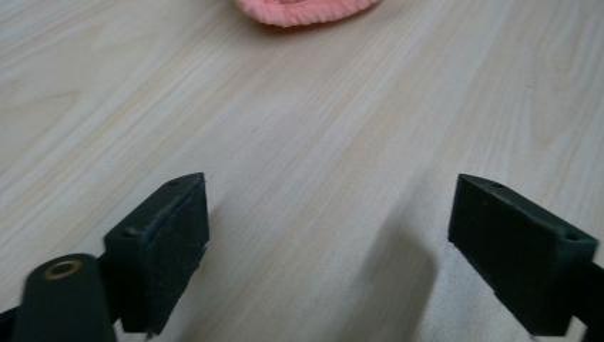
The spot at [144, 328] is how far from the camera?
Maybe 6.4 cm.

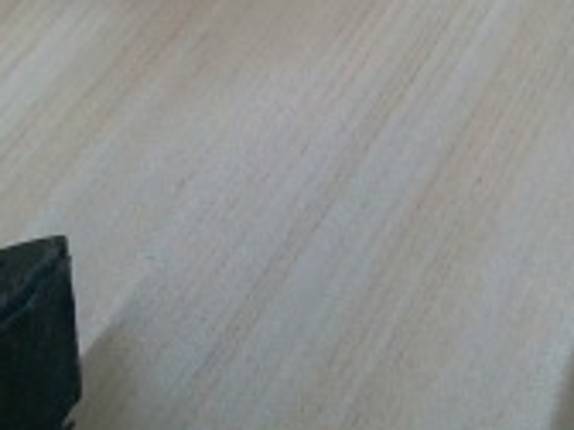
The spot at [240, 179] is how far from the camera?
Maybe 11.9 cm.

